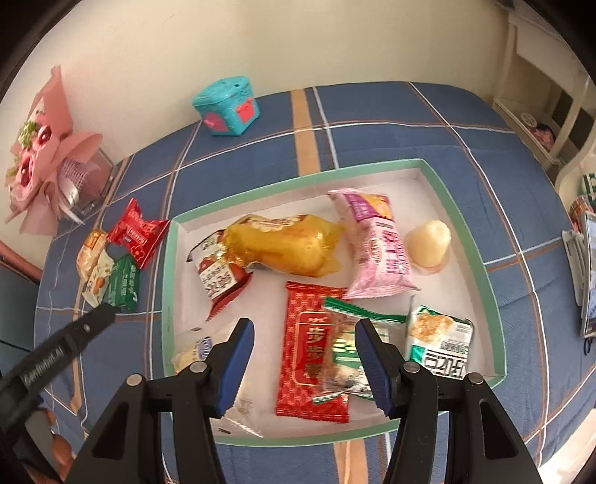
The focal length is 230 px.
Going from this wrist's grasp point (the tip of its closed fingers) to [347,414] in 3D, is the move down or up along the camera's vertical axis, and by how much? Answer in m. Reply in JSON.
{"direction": "down", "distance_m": 0.088}

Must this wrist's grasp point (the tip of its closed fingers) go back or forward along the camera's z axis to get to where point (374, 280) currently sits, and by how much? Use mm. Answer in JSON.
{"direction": "forward", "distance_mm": 34}

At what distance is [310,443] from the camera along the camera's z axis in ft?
0.420

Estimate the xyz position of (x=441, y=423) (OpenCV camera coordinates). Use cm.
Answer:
(12.4, 14.3, 13.6)

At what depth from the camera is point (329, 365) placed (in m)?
0.151

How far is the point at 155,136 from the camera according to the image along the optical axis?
15.38 inches

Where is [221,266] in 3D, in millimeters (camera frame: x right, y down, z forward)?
(-74, 4, 201)

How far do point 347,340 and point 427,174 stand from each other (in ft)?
0.624

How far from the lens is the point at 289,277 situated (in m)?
0.214

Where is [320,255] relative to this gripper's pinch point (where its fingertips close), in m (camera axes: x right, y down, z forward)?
(0.013, -0.042, 0.049)

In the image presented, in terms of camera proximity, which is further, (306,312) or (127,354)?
(127,354)

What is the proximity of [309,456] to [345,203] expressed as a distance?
0.228m

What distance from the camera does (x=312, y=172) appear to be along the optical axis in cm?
26.0

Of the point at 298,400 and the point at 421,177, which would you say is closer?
the point at 298,400

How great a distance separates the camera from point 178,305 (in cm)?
21.5

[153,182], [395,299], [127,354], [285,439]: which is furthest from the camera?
[153,182]

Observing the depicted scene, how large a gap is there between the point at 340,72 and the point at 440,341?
0.468m

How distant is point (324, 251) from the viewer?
180 millimetres

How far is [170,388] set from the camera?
66 millimetres

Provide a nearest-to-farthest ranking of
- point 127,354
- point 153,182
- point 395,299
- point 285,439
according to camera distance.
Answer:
point 285,439 → point 395,299 → point 127,354 → point 153,182

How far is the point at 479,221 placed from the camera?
19.9 centimetres

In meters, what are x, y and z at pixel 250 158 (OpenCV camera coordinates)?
(-0.072, -0.144, 0.288)

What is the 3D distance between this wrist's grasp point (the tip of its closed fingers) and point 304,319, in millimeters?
57

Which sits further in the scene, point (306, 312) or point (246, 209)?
point (246, 209)

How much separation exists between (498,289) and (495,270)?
0.067ft

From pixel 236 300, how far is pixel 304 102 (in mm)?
348

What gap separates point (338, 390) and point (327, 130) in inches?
12.17
